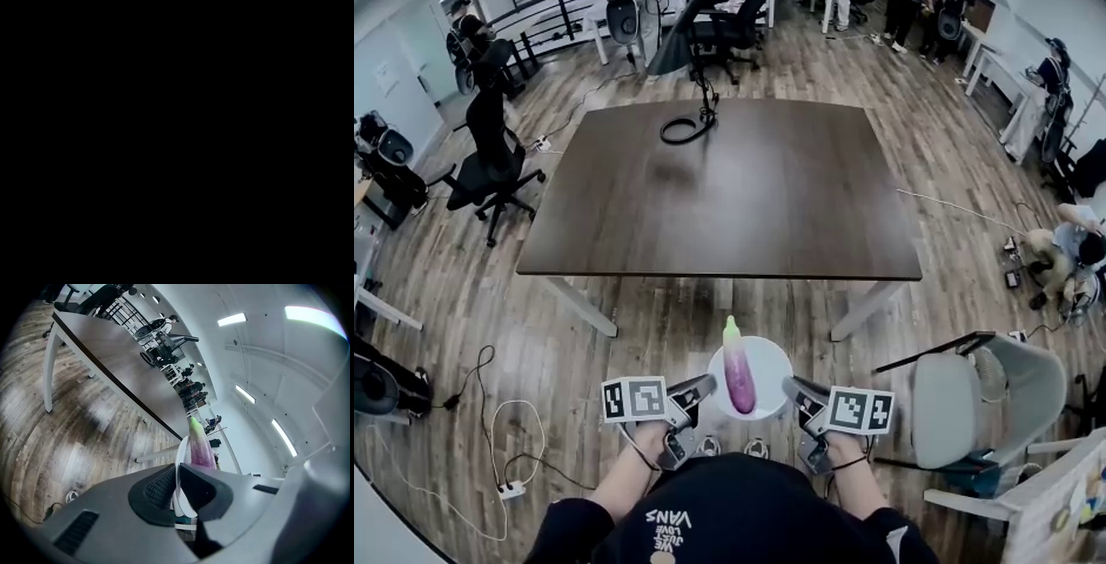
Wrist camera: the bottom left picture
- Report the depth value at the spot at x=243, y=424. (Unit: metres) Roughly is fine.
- I'd say 3.52 m.
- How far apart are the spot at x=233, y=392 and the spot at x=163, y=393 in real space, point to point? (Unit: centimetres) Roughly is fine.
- Roughly 530 cm in a straight line.
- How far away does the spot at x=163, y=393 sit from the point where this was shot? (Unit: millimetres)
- About 637 mm from the camera.
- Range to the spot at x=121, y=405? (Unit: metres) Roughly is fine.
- Somewhere near 1.09 m.
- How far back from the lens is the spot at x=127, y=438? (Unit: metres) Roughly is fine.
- I'd estimate 0.98 m.
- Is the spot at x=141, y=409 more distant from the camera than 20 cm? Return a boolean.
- True
